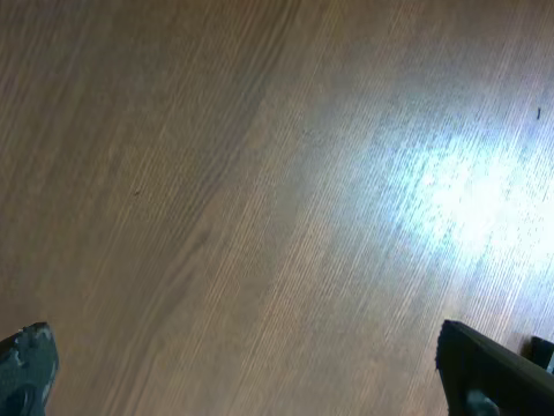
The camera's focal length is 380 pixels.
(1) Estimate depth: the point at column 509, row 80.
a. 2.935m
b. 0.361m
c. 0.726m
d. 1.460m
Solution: b
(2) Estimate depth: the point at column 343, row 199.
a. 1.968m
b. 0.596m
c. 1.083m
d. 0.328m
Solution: d
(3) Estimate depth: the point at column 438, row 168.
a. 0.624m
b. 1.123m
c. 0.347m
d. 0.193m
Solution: c
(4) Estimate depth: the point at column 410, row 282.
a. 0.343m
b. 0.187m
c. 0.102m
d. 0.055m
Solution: a
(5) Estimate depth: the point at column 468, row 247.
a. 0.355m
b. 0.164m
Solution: a
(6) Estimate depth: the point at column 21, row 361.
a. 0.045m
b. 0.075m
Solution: b
